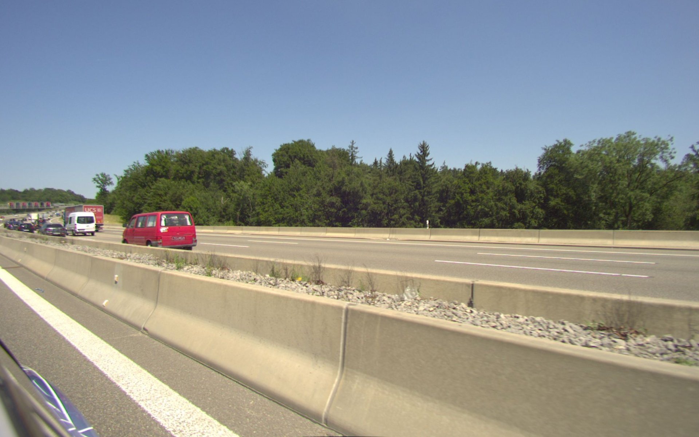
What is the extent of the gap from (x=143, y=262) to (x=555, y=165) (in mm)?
80988

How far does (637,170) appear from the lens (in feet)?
216

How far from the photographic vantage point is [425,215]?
79983 mm

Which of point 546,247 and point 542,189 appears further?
point 542,189

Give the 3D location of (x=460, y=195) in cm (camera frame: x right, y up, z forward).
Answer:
(2513, 469, 7820)

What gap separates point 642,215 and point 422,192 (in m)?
38.9

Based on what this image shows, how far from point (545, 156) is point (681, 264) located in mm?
69923

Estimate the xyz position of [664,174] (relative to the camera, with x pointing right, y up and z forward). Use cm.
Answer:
(5547, 724, 6292)

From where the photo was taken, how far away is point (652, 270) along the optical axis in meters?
10.0

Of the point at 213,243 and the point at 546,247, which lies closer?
the point at 213,243

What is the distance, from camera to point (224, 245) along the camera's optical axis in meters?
14.2

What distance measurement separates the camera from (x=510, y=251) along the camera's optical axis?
54.3 feet

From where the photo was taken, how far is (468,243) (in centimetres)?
2276

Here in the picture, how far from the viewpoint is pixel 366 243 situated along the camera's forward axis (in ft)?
79.5

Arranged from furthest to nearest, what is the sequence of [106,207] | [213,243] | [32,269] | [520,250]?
[106,207] → [520,250] → [213,243] → [32,269]

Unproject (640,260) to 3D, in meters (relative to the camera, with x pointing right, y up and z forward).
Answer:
(10.26, -1.45, 12.56)

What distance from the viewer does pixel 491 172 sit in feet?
260

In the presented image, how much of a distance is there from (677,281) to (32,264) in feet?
58.6

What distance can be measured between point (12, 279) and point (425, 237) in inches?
862

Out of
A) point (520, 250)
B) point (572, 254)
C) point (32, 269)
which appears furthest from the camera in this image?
point (520, 250)

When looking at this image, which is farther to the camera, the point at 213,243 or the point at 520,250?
the point at 520,250

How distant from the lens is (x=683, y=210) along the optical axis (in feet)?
185

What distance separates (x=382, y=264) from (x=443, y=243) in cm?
1160
